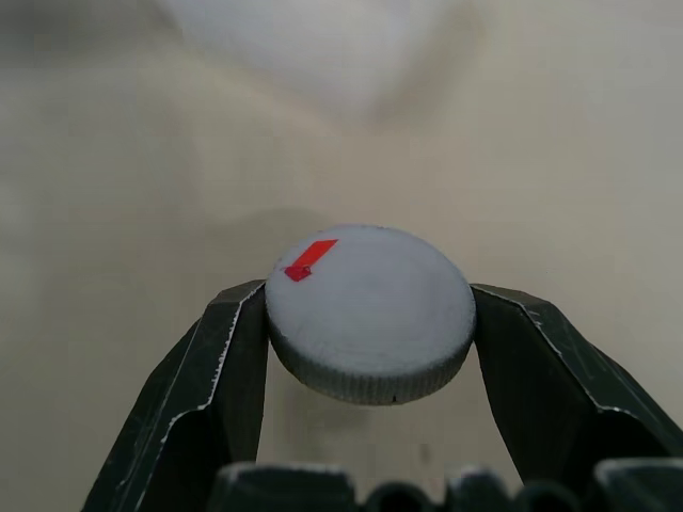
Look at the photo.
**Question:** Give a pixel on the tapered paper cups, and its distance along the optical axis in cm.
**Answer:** I'd need a view that shows the tapered paper cups, and this one doesn't.

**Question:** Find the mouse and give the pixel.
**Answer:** I can't see the mouse here.

